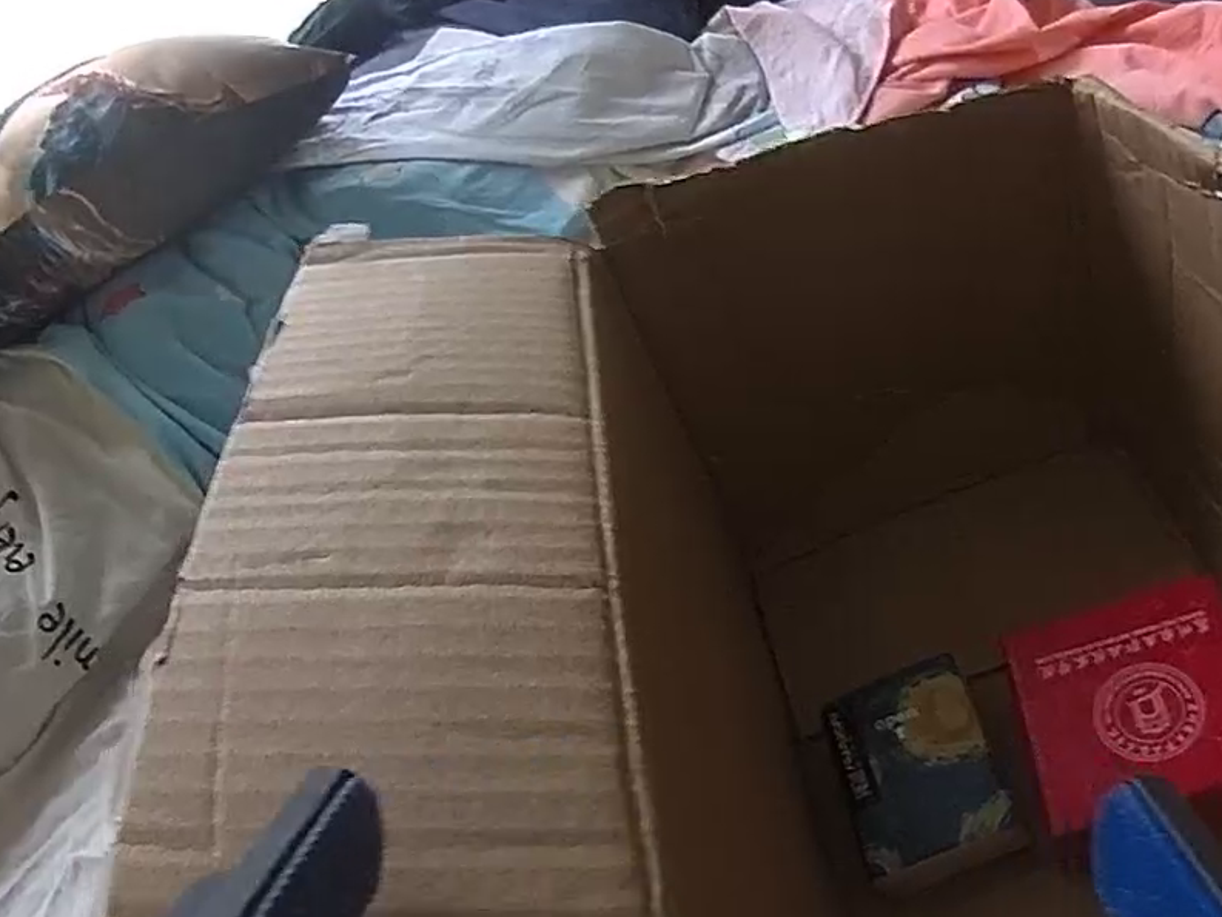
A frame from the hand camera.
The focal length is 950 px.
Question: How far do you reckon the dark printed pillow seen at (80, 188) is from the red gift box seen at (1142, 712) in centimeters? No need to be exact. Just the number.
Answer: 60

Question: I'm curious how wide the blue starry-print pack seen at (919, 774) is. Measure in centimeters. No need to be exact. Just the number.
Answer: 4

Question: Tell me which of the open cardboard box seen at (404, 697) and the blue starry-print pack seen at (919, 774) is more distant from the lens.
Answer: blue starry-print pack

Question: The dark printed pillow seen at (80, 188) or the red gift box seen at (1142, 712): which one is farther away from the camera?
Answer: dark printed pillow

